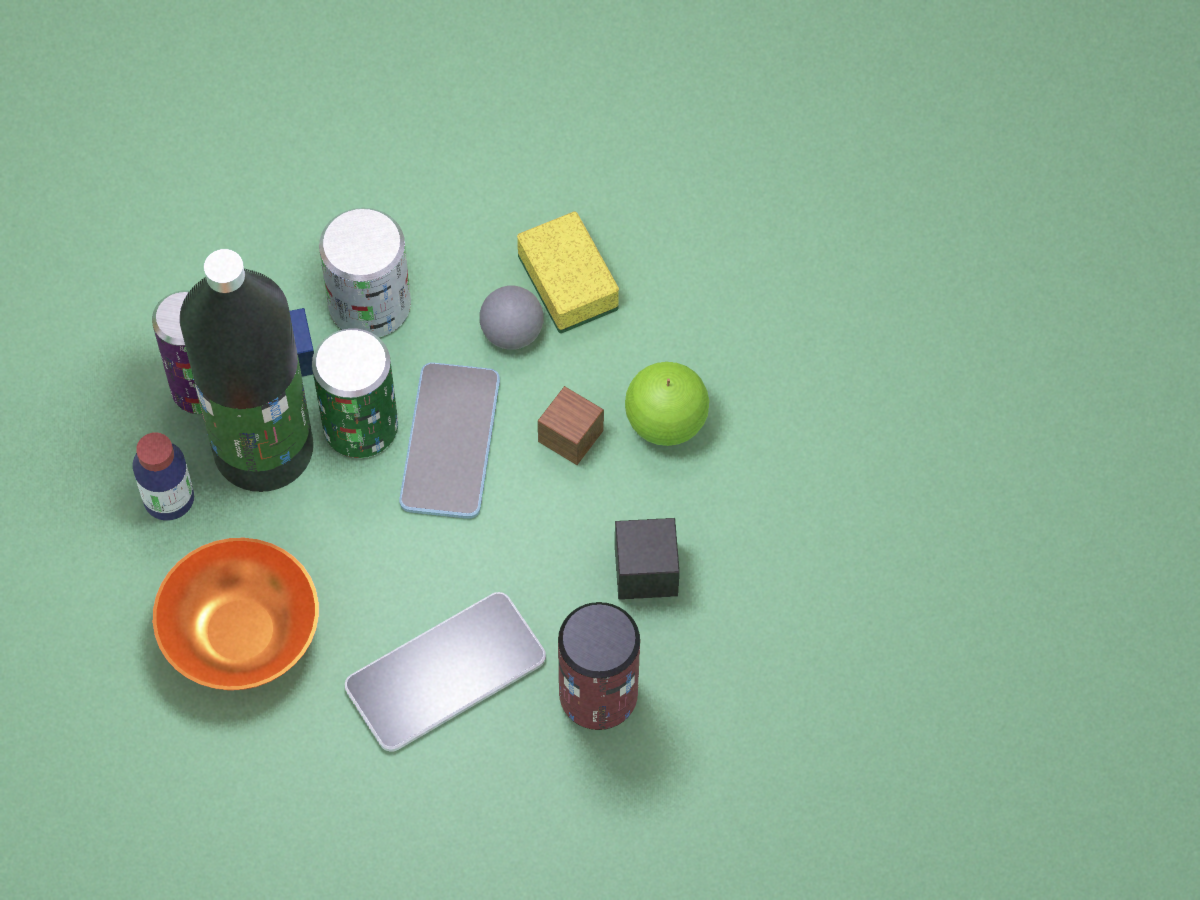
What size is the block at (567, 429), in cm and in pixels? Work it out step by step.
Physical span ≈ 5.4 cm
Endpoints: (554, 451), (586, 399)
Apparent span = sqrt((586 - 554)^2 + (451 - 399)^2) = 61 px
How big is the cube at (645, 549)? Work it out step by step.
Physical span ≈ 6.7 cm
Endpoints: (644, 519), (649, 597)
Apparent span = sqrt((649 - 644)^2 + (597 - 519)^2) = 78 px
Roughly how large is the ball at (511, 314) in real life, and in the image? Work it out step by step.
Physical span ≈ 5.5 cm
Endpoints: (511, 286), (511, 349)
Apparent span = 349 - 286 = 63 px
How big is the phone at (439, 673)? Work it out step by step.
Physical span ≈ 16.0 cm
Endpoints: (363, 718), (526, 623)
Apparent span = sqrt((526 - 363)^2 + (718 - 623)^2) = 189 px
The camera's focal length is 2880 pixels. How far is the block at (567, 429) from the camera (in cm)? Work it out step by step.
Distance from the camera = focal length * physical span / apparent span = 2880 * 5.4 / 61 = 255.0 cm
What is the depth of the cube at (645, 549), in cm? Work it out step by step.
Distance from the camera = focal length * physical span / apparent span = 2880 * 6.7 / 78 = 247.4 cm
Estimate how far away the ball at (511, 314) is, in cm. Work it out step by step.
Distance from the camera = focal length * physical span / apparent span = 2880 * 5.5 / 63 = 251.4 cm
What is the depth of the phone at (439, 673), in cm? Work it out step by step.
Distance from the camera = focal length * physical span / apparent span = 2880 * 16.0 / 189 = 243.8 cm
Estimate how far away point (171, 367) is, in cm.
246.0
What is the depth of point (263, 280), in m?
2.30
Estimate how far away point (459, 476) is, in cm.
249.8
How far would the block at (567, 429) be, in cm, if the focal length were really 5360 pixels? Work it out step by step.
Distance from the camera = focal length * physical span / apparent span = 5360 * 5.4 / 61 = 474.5 cm
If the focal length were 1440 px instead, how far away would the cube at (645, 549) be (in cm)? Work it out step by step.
Distance from the camera = focal length * physical span / apparent span = 1440 * 6.7 / 78 = 123.7 cm
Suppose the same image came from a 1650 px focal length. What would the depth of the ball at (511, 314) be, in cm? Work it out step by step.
Distance from the camera = focal length * physical span / apparent span = 1650 * 5.5 / 63 = 144.0 cm
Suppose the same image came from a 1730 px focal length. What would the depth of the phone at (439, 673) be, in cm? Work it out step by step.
Distance from the camera = focal length * physical span / apparent span = 1730 * 16.0 / 189 = 146.5 cm
